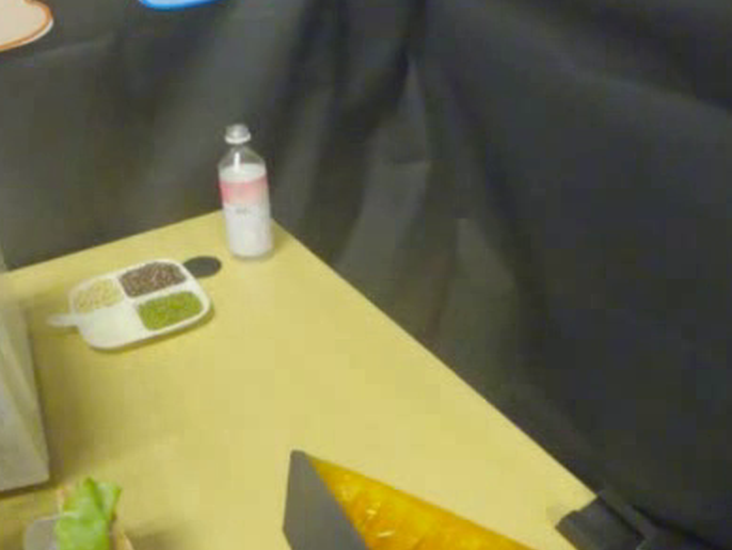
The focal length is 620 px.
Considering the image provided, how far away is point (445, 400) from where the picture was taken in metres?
0.561

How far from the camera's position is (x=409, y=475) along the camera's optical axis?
486mm

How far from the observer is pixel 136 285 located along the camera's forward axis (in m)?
0.699

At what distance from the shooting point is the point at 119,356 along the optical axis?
0.601m

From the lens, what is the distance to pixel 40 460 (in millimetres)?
424

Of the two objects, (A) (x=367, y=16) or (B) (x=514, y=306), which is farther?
(B) (x=514, y=306)

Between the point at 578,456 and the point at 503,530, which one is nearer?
the point at 503,530

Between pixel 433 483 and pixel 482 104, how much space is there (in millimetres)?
650

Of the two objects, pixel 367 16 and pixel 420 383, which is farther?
pixel 367 16

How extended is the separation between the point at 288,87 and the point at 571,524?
729 millimetres

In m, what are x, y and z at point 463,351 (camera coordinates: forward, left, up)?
(1.135, -0.193, -0.161)

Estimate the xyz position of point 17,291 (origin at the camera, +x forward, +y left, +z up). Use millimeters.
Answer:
(697, 450, -31)

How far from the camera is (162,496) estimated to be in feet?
1.493

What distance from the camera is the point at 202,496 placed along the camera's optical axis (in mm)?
461

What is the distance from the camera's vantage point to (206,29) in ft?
2.407

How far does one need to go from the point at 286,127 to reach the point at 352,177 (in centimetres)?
16.9

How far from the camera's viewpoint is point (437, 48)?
2.994 feet

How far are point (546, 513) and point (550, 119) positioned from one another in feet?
1.960

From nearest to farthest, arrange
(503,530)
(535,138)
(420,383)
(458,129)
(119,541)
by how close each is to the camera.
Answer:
1. (119,541)
2. (503,530)
3. (420,383)
4. (535,138)
5. (458,129)

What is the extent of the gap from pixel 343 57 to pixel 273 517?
2.402 ft

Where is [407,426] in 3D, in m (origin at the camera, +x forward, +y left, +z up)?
(0.534, -0.046, -0.152)

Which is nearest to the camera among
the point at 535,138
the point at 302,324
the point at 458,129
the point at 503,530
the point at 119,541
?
the point at 119,541

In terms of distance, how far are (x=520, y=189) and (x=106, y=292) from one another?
629 mm
